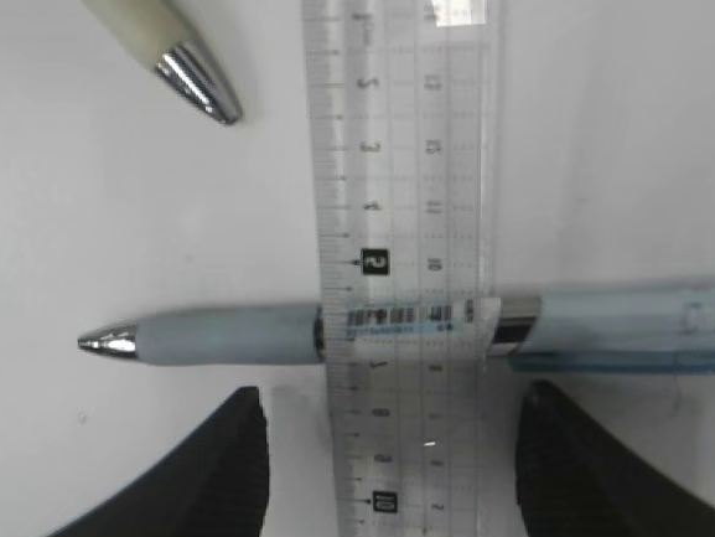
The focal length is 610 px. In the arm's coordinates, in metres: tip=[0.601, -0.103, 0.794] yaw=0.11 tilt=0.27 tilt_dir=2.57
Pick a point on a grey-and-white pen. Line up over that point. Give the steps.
Grey-and-white pen: pixel (153, 31)
Going straight down, the gripper lands at: (390, 401)
Gap right in the image ≈ -0.046 m
Gap up in the image ≈ 0.069 m
Image right, in the arm's axes = (cos(yaw), sin(yaw)) = (cos(0.11), sin(0.11)) = (0.994, 0.110)
Image up, in the arm's axes = (-sin(yaw), cos(yaw)) = (-0.110, 0.994)
Move = gap right × image right + gap up × image up = -0.046 × (0.994, 0.110) + 0.069 × (-0.110, 0.994) = (-0.053, 0.064) m
Goal = tip + move = (0.601, -0.103) + (-0.053, 0.064) = (0.548, -0.039) m
Length of the move = √((-0.053)² + 0.064²) = 0.083 m
Already lined up (within 0.02 m)? 0.083 ≥ 0.02, so no
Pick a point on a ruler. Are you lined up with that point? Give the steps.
Ruler: pixel (412, 526)
Going straight down, the gripper lands at: (390, 401)
Gap right in the image ≈ 0.005 m
Gap up in the image ≈ -0.028 m
Image right, in the arm's axes = (cos(yaw), sin(yaw)) = (cos(0.11), sin(0.11)) = (0.994, 0.110)
Image up, in the arm's axes = (-sin(yaw), cos(yaw)) = (-0.110, 0.994)
Move = gap right × image right + gap up × image up = 0.005 × (0.994, 0.110) + (-0.028) × (-0.110, 0.994) = (0.008, -0.027) m
Goal = tip + move = (0.601, -0.103) + (0.008, -0.027) = (0.609, -0.130) m
Length of the move = √(0.008² + (-0.027)²) = 0.028 m
Lined up (within 0.02 m)? 0.028 ≥ 0.02, so no
